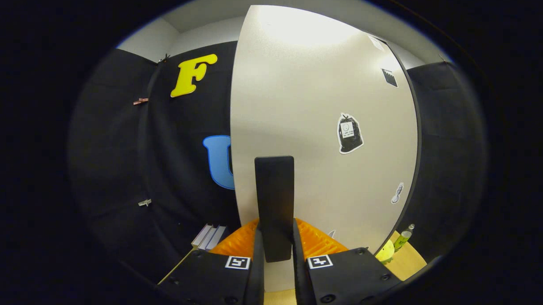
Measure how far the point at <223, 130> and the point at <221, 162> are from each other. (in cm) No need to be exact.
18 cm
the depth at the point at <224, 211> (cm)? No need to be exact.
71 cm
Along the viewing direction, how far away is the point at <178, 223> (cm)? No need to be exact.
69 cm
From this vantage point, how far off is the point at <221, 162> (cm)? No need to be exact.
69 cm
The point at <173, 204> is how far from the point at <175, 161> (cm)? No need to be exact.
31 cm
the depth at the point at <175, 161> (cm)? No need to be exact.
66 cm
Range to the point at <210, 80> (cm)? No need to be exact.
63 cm
